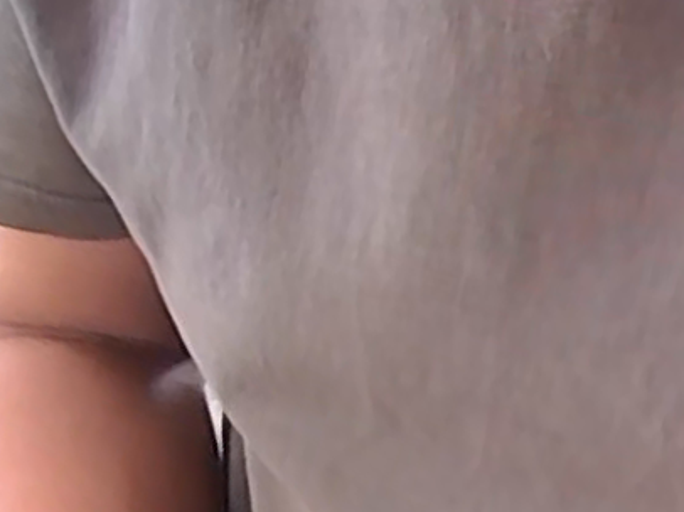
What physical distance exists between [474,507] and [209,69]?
0.115 metres

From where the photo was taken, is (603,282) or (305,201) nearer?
(603,282)

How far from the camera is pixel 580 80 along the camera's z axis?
198 millimetres

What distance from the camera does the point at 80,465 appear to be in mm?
346

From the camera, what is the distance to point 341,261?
0.237 metres

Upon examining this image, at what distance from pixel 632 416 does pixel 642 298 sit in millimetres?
26

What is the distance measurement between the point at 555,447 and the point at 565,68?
0.081m

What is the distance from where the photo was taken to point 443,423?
0.807 ft

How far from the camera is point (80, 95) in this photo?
28.6 centimetres

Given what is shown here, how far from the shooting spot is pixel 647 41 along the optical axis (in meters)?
0.194

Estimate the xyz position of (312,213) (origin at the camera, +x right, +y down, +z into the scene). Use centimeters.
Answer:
(-0.7, -0.9, 24.0)

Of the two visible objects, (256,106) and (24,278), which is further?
(24,278)

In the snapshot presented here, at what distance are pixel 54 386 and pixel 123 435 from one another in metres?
0.028

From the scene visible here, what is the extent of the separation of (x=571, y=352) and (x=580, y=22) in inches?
2.54

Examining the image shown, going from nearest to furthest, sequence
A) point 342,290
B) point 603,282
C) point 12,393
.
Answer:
point 603,282 < point 342,290 < point 12,393

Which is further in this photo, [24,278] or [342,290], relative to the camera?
[24,278]

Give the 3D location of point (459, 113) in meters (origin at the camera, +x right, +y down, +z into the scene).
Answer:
(0.021, -0.026, 0.210)

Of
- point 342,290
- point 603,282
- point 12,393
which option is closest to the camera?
point 603,282

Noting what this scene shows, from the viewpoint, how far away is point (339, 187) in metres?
0.235

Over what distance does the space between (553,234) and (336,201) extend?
0.156 ft

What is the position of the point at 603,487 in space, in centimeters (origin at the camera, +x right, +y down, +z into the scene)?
(5.4, 4.8, 23.6)

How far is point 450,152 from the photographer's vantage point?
8.40 inches

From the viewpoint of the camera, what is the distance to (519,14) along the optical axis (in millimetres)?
198
